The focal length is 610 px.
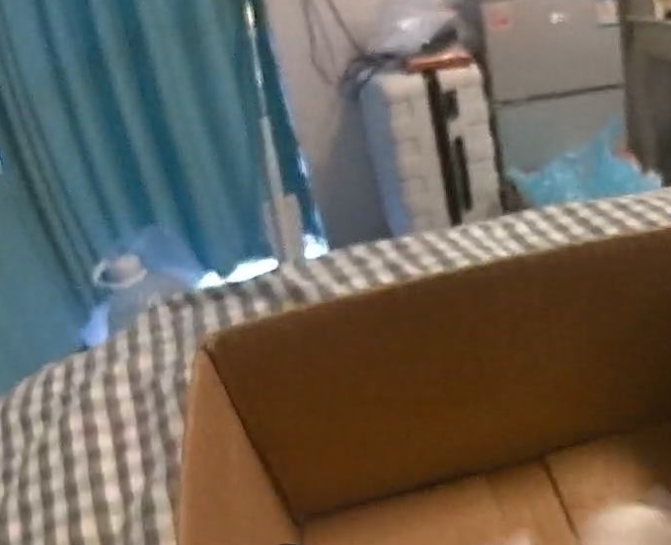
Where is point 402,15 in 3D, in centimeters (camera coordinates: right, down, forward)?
(14.5, -72.2, 159.1)

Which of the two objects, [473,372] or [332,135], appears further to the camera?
[332,135]

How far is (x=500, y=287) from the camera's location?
0.675ft

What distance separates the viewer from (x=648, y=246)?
0.203 meters

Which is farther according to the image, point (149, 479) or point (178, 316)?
point (178, 316)

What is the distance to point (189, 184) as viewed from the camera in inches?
76.35

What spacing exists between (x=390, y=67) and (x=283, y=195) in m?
0.547

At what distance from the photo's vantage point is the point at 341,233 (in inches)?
80.68

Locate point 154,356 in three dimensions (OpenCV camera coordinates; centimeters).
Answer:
(-12.7, 5.3, 40.8)

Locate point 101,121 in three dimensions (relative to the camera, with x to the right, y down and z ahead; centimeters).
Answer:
(-77.2, -50.7, 183.8)

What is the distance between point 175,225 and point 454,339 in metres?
1.880

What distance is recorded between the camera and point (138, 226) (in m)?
1.974

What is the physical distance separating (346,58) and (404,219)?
1.851 ft

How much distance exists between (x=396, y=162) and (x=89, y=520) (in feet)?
4.565

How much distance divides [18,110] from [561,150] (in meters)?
1.655

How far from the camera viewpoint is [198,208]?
1.972 meters

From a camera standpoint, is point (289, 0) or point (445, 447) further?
point (289, 0)

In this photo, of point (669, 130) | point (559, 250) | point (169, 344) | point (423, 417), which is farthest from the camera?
point (669, 130)

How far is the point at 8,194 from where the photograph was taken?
171.3cm

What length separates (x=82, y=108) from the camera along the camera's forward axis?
1.803 metres

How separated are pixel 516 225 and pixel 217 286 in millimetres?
233

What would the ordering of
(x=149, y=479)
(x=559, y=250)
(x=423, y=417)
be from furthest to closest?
(x=149, y=479) > (x=423, y=417) > (x=559, y=250)

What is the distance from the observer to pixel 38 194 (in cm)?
182.2
